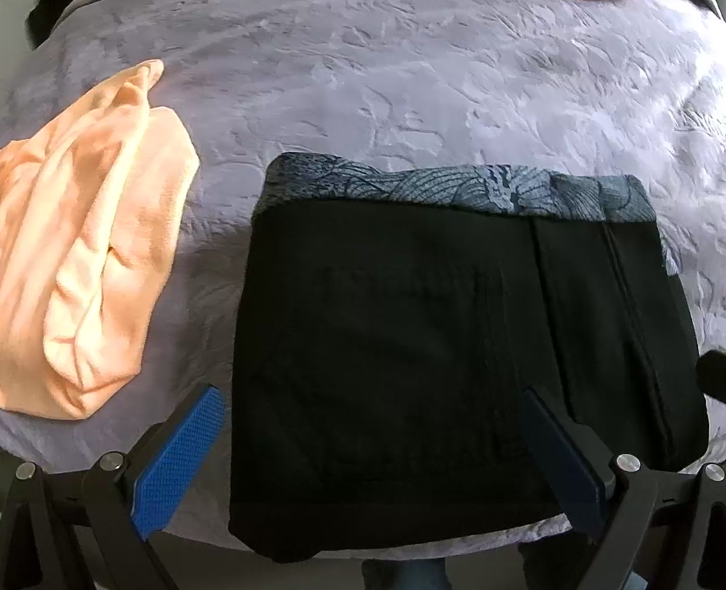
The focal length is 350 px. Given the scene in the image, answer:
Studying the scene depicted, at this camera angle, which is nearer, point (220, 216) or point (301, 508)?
point (301, 508)

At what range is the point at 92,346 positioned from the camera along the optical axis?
7.51 inches

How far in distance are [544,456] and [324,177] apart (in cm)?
15.5

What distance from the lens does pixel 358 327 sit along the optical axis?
0.156 meters

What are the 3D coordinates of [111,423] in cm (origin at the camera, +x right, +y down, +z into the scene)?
(-18.2, 9.5, 19.8)

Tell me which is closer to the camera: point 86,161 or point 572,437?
point 572,437

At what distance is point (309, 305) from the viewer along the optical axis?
0.509ft

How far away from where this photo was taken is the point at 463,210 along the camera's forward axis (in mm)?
177

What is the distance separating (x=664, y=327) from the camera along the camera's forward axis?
15.4cm

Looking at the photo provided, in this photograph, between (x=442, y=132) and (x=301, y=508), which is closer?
(x=301, y=508)

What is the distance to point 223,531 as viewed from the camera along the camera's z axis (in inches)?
7.13

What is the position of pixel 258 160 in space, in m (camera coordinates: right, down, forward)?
(-0.079, -0.101, 0.247)

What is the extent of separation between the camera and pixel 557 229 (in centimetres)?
18.0

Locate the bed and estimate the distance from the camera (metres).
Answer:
[481, 80], 0.263 metres

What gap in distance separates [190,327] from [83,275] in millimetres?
104

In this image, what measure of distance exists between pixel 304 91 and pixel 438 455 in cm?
28.5

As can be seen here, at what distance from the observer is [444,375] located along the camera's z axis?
0.509ft

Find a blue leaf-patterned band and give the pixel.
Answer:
(452, 184)

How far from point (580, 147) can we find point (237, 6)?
1.371 feet
